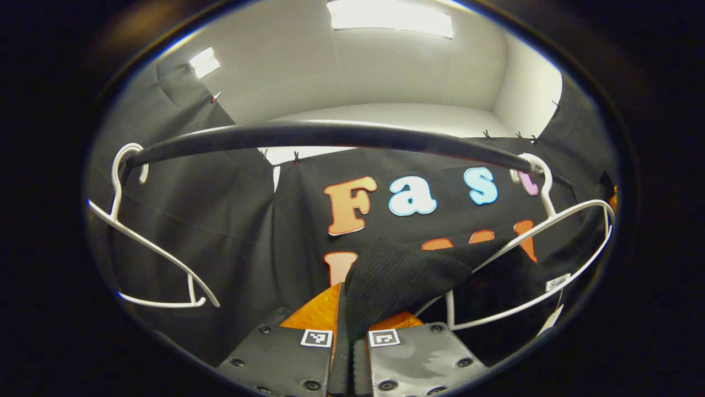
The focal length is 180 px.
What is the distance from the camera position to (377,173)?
3.123 feet

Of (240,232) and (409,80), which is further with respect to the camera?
(409,80)

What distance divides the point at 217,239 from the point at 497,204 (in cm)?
125.5

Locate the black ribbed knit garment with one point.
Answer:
(408,275)

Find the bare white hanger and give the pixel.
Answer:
(153, 245)

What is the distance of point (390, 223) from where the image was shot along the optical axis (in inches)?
29.78

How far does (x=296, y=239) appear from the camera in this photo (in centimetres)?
86.3

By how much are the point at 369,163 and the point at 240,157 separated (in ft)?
2.462

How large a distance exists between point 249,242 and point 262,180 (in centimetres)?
45.1

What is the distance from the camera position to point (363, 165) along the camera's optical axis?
1.012 m

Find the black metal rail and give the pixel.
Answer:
(330,135)

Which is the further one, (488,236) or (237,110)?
(237,110)

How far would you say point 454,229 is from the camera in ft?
2.134

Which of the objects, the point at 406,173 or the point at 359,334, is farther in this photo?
the point at 406,173

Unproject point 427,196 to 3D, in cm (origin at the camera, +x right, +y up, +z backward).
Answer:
(35.7, 2.7, -79.0)

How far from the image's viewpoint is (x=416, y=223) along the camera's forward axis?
724mm

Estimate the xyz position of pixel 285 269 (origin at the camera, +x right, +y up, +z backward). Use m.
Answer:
(-0.341, -0.393, -0.786)

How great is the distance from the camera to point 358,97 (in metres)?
1.733

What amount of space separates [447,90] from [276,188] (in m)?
2.292

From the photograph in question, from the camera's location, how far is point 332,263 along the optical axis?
2.360ft
